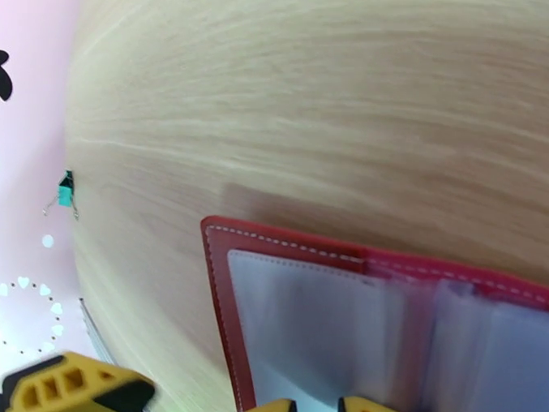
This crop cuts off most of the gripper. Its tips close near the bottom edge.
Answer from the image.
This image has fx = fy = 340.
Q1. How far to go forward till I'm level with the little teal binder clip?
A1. 26.9 cm

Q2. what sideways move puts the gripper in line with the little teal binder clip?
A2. left 31.7 cm

